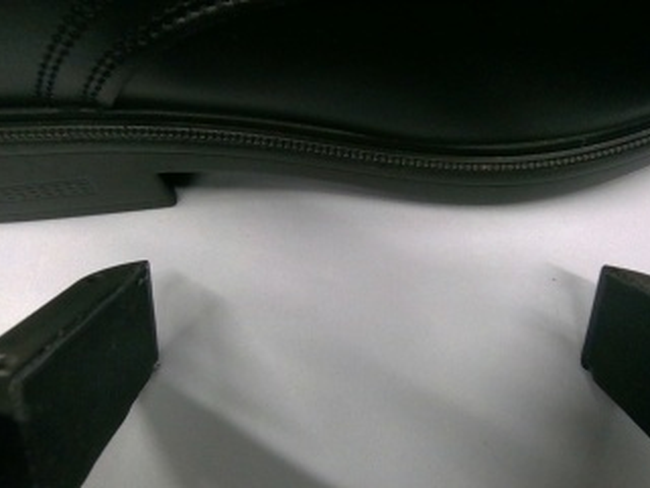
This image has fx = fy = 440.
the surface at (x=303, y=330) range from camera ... 0.127 m.
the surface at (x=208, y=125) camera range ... 0.102 m.
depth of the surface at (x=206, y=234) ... 0.137 m.
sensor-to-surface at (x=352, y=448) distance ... 0.117 m.
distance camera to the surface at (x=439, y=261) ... 0.135 m.
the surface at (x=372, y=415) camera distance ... 0.120 m.
